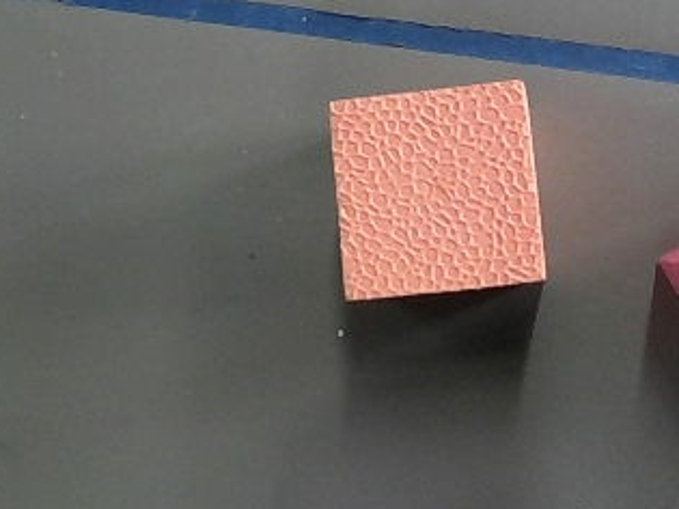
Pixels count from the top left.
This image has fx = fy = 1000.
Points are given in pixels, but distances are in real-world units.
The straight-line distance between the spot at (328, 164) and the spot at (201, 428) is 105 millimeters.
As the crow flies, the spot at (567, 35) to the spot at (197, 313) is 166 millimeters.
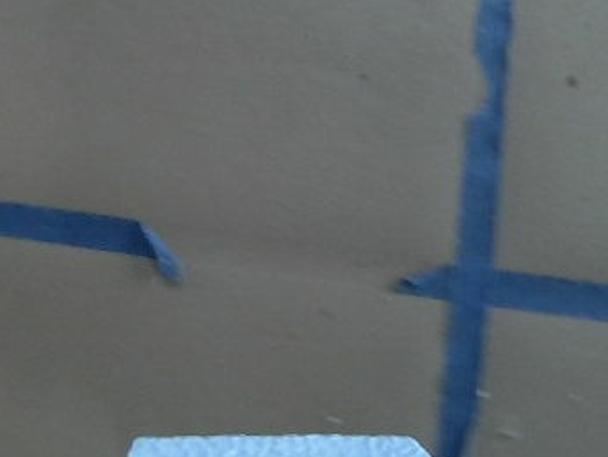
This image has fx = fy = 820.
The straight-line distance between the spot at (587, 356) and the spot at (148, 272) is 118 millimeters.
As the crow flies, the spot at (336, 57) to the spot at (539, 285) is 82 millimeters.
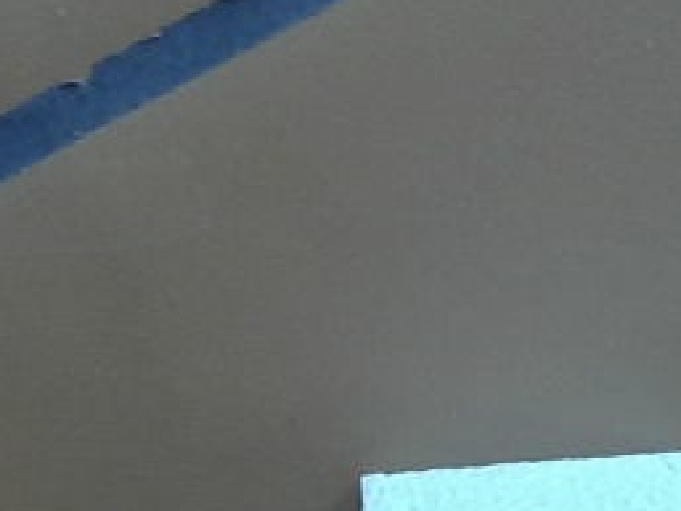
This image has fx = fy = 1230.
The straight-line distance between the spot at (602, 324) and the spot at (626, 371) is 9 millimeters.
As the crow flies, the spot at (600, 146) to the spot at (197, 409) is 81 millimeters.
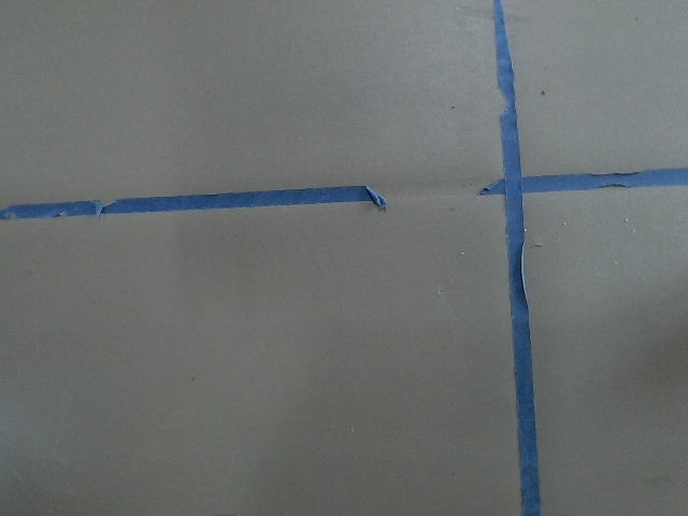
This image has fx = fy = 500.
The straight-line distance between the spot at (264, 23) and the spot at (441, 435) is 288 millimeters.
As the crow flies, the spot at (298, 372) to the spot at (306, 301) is 44 millimeters.
